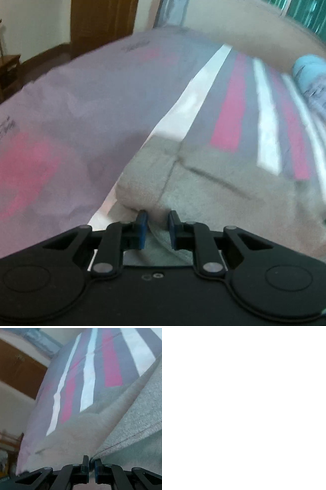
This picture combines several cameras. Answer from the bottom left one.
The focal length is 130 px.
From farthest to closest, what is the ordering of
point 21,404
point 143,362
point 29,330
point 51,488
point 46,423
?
point 21,404 → point 29,330 → point 46,423 → point 143,362 → point 51,488

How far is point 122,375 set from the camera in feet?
1.13

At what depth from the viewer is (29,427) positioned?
0.77 metres

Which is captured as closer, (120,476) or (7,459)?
(120,476)

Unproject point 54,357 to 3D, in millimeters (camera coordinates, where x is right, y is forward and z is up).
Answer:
(-291, 1301, 559)

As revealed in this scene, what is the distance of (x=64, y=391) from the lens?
0.60 meters

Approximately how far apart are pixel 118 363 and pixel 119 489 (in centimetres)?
39.3

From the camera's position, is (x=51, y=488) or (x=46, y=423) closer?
(x=51, y=488)

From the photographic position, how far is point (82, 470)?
8.9 centimetres

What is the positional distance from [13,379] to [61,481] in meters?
2.47

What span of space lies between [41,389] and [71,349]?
38.9 centimetres

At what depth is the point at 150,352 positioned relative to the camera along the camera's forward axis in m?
0.30

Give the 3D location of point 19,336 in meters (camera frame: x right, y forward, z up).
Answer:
(-0.892, 1.493, 1.075)

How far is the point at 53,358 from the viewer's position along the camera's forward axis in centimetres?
130.4

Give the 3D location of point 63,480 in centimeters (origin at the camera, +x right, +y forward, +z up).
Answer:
(-1.1, 6.9, -4.2)

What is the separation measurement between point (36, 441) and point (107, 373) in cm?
44.4

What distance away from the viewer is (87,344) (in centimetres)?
72.3

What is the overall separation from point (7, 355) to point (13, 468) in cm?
171.4

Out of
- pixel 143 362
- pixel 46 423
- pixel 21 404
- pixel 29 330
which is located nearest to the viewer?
pixel 143 362

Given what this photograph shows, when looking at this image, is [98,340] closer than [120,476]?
No

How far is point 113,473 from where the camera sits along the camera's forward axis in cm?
7.6

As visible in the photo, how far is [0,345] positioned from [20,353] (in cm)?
40.0

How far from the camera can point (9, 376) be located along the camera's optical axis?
2058 mm
